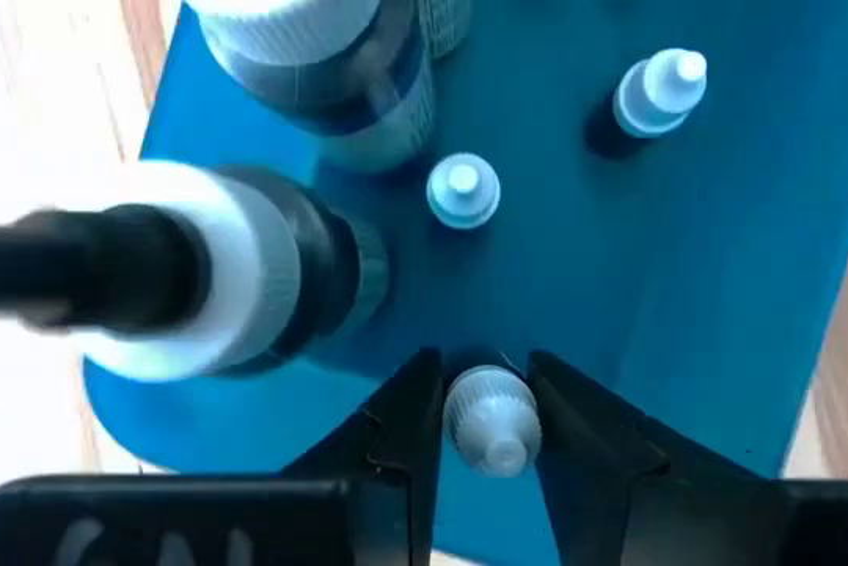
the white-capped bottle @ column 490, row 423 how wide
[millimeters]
Maybe 17mm.
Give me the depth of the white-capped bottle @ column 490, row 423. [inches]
3.5in.
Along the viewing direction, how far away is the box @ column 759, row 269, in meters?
Estimated at 0.150m.
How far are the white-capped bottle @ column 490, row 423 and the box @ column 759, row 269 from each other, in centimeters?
My estimate is 10.9cm.
